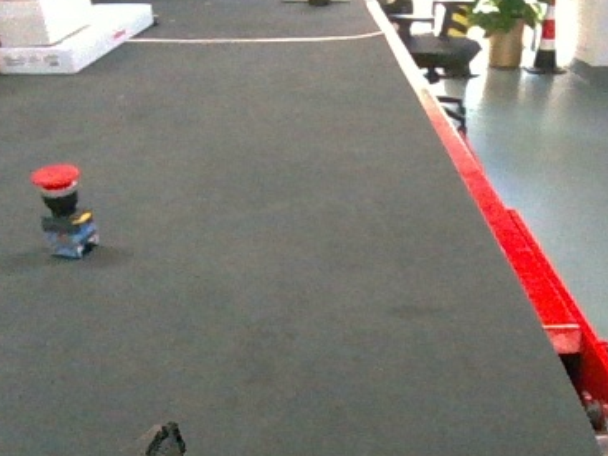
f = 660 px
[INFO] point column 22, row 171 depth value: 860mm
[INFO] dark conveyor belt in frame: Yes
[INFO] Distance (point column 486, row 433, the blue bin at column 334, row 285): Blue bin not found
